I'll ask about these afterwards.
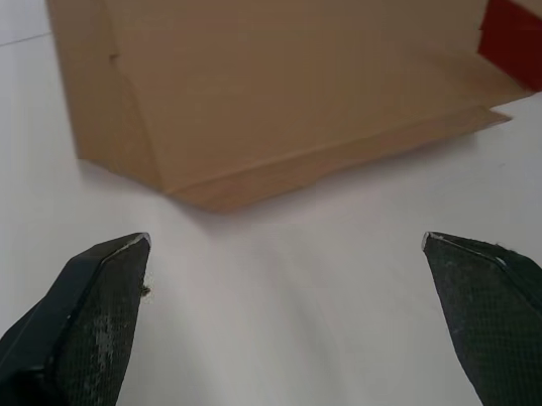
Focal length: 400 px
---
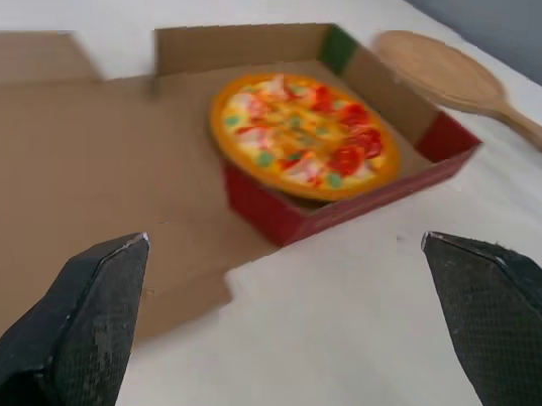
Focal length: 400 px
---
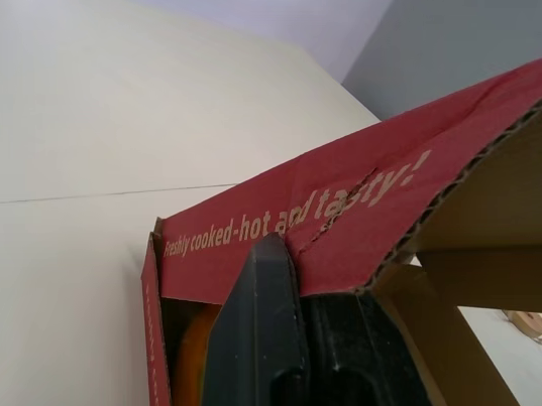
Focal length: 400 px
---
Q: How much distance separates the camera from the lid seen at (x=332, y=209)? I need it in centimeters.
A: 8.6 centimetres
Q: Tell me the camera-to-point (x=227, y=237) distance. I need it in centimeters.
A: 12.9 centimetres
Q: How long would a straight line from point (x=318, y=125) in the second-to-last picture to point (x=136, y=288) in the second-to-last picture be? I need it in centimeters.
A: 27.9 centimetres
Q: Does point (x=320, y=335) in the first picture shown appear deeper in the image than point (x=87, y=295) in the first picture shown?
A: yes
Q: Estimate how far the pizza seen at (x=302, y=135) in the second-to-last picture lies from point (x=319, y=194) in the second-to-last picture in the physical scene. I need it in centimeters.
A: 6.3 centimetres
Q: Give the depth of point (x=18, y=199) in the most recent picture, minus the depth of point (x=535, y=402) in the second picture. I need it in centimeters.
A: 17.6 centimetres
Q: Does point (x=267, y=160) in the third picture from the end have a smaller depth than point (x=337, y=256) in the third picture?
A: no
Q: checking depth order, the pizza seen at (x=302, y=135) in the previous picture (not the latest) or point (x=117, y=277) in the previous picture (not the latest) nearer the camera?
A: point (x=117, y=277) in the previous picture (not the latest)
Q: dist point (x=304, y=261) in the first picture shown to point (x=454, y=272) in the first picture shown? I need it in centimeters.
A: 10.6 centimetres
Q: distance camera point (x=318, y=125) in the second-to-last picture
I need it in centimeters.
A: 34.7 centimetres
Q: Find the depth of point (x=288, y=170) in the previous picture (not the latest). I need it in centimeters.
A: 29.9 centimetres
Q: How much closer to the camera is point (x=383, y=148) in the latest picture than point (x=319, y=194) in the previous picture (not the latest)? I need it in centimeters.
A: 21.2 centimetres
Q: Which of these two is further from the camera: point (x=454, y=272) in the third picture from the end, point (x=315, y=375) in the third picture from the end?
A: point (x=315, y=375) in the third picture from the end
